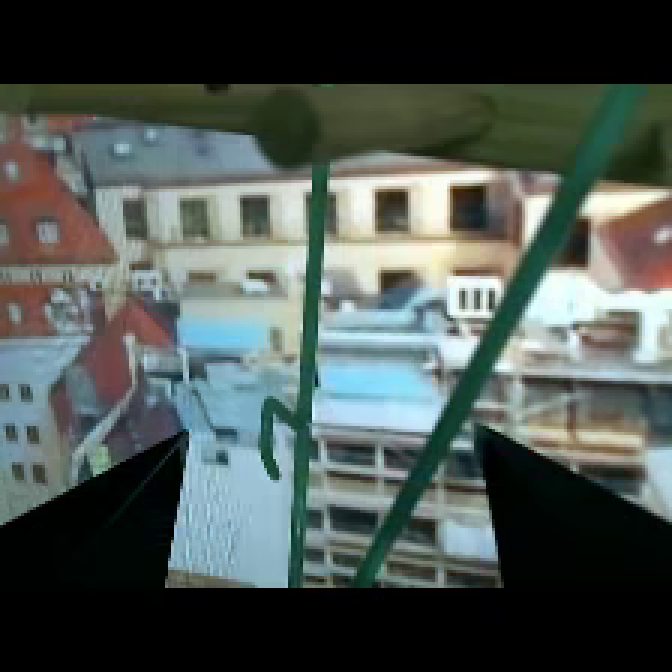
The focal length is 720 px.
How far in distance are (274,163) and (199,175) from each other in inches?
0.97

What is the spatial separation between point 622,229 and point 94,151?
0.499 feet

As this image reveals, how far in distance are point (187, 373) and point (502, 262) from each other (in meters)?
0.103

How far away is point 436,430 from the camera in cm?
19.6

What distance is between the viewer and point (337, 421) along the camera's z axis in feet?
0.684

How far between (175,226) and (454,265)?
8.5 centimetres

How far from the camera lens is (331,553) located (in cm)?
22.1

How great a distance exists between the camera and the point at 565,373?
7.03 inches

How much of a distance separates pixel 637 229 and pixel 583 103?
31 millimetres

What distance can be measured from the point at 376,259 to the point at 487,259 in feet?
0.096

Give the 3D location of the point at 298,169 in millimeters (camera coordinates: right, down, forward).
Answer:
(-4, -48, 194)

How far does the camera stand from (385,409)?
0.201m

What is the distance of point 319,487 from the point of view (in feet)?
0.711

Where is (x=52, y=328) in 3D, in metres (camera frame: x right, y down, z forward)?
(-0.089, -0.006, 0.246)

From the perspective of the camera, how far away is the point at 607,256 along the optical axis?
0.553 ft

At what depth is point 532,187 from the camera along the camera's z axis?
0.172 metres

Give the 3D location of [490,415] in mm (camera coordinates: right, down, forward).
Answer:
(46, 18, 189)

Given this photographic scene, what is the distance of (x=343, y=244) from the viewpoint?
0.638ft
